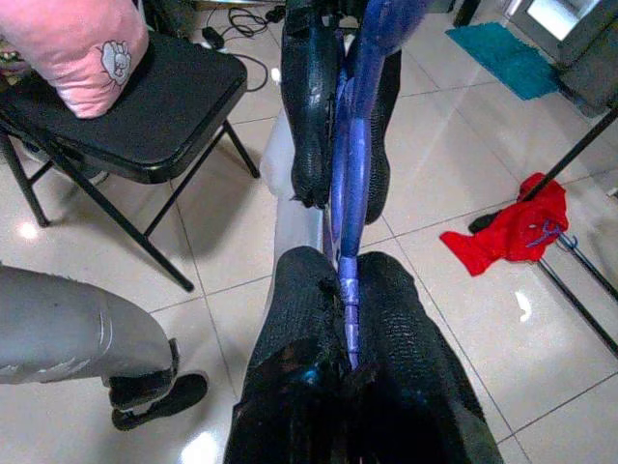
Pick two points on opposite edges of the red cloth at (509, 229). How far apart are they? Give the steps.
Real size ≈ 14.6 cm
Endpoints: (501, 211), (525, 260)
Size in the image = √((525 - 501)² + (260 - 211)²) = 55 px
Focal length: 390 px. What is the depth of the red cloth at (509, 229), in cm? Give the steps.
Depth = focal length · real size / size in the image = 390 · 14.6 / 55 = 103.5 cm
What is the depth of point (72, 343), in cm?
35.0
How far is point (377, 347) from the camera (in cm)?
6.5
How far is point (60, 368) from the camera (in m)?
0.347
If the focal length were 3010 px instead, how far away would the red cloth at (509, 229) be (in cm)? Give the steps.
Depth = focal length · real size / size in the image = 3010 · 14.6 / 55 = 799.0 cm
